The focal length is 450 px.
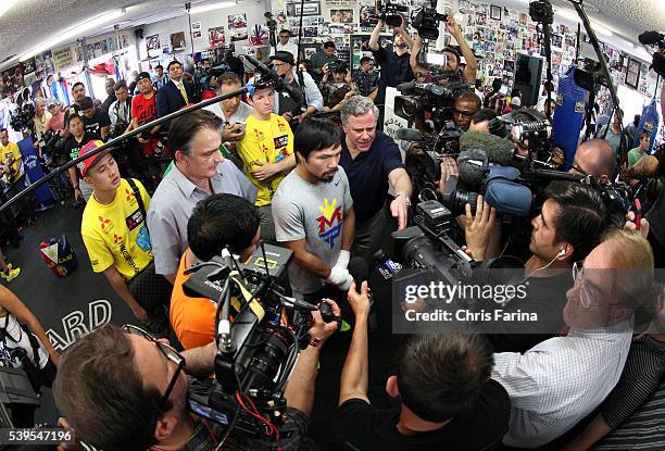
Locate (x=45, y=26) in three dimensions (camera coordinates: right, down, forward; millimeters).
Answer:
(-2461, -1702, 3881)

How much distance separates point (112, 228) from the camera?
2.22m

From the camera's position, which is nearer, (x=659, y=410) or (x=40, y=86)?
(x=659, y=410)

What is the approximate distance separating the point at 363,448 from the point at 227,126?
7.29ft

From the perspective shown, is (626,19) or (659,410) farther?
(626,19)

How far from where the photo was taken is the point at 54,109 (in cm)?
567

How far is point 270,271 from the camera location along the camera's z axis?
3.98 feet

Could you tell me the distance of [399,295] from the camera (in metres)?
1.75

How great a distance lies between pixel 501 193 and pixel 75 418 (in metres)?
1.57

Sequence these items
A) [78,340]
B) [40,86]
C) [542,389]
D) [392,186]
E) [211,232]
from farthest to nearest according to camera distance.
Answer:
1. [40,86]
2. [392,186]
3. [211,232]
4. [542,389]
5. [78,340]

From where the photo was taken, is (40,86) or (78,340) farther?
(40,86)

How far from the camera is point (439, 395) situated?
3.37ft

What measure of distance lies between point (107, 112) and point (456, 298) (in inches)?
219

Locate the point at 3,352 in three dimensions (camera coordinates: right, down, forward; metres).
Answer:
(-1.30, 0.50, 1.79)

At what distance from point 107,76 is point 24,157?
2868 mm

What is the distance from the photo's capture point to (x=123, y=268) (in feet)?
7.68

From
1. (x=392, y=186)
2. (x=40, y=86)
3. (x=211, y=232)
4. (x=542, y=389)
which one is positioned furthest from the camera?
(x=40, y=86)

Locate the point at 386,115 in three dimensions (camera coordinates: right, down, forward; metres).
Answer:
(0.48, -0.97, 4.01)

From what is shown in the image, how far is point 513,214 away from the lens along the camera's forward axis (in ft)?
6.10

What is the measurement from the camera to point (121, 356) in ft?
3.30

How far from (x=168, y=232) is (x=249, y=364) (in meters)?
1.16

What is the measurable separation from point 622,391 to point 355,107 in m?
1.73

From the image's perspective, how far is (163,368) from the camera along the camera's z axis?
1078 millimetres
